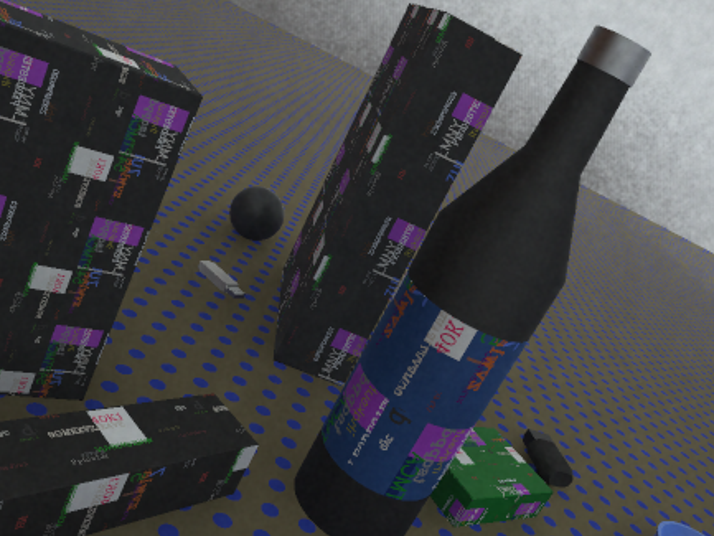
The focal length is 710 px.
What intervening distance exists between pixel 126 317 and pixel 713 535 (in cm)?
54.3

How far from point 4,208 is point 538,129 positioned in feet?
0.84

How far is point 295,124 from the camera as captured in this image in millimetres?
1444

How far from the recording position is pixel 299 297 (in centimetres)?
55.2

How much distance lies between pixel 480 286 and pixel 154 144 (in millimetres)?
173

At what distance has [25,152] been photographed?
326 millimetres

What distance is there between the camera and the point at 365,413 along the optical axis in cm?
38.4

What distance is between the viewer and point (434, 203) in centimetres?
51.0

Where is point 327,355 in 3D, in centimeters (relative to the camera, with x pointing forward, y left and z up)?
(55.1, 2.3, -6.8)

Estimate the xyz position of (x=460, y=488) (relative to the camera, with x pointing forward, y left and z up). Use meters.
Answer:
(0.462, -0.068, -0.145)

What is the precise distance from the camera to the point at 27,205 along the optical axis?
0.34 metres

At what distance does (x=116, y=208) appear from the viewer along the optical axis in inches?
14.13

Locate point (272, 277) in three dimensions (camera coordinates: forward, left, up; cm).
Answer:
(69.5, 8.1, -1.0)

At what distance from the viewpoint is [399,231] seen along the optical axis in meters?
0.52

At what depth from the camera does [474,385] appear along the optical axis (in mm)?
367
